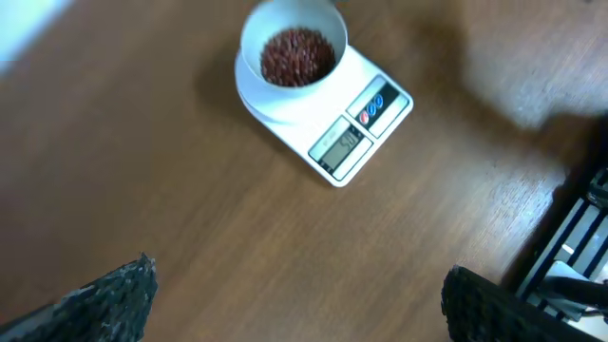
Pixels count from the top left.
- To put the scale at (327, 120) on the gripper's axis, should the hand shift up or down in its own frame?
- down
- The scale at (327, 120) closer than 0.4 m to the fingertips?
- yes
